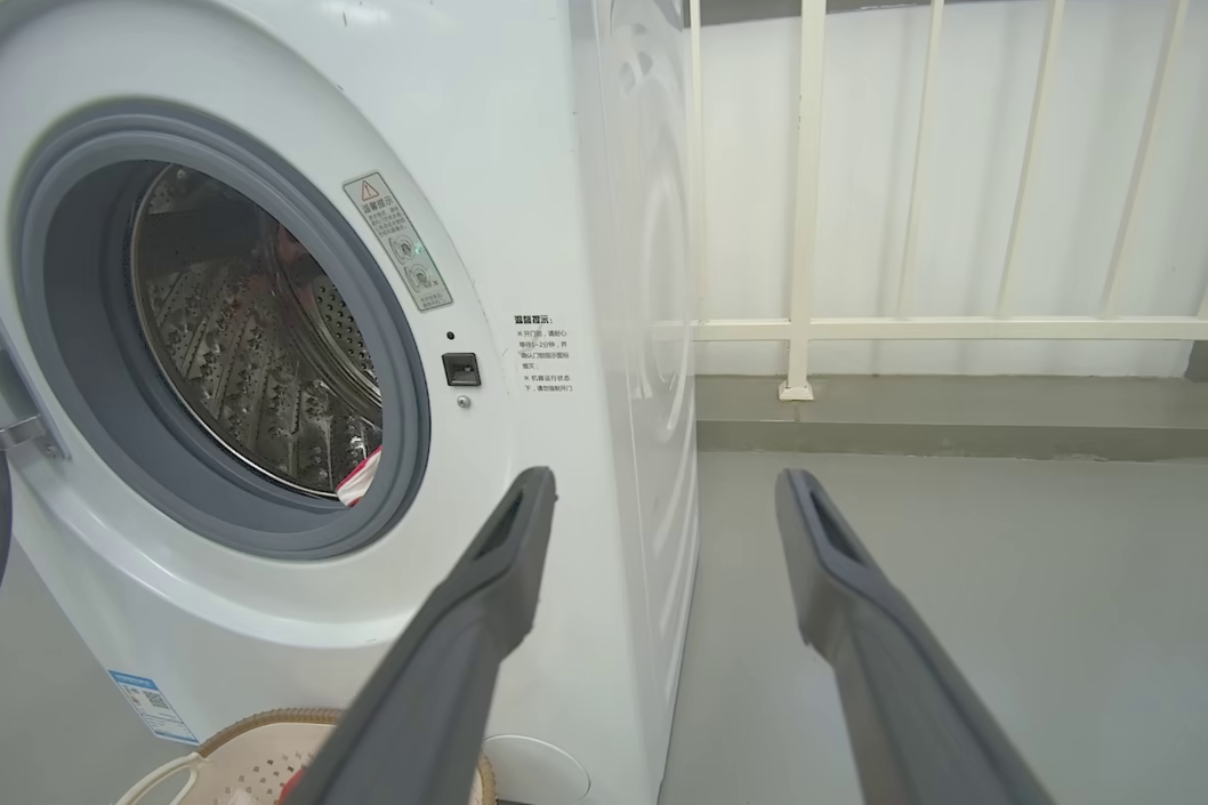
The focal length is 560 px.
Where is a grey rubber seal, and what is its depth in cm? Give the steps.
Location: (96, 161)
Edge pixels: (61, 124), (374, 540)
Span in pixels = √((374 - 61)² + (540 - 124)²) = 521 px
Actual span ≈ 34.0 cm
Distance from the camera = focal length × actual span / span in pixels = 560 × 34.0 / 521 = 36.5 cm
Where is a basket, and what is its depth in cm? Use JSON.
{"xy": [254, 755], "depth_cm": 51.7}
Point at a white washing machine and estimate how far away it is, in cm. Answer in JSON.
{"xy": [305, 201], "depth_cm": 32.7}
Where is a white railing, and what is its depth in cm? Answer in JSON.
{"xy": [802, 329], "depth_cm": 122.2}
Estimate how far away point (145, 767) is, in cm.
63.7
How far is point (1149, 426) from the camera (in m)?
1.063
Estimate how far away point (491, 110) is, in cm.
27.2
